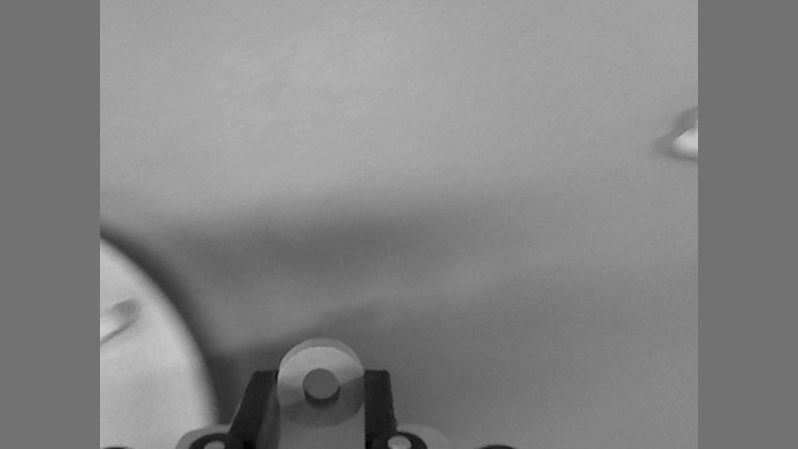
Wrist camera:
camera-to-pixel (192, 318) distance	23 centimeters
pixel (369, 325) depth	24 centimeters
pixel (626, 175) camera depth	25 centimeters
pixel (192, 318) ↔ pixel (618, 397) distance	20 centimeters
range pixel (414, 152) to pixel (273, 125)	6 centimeters
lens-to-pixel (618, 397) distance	26 centimeters
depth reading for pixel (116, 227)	22 centimeters
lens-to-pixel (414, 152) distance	24 centimeters
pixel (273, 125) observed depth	22 centimeters
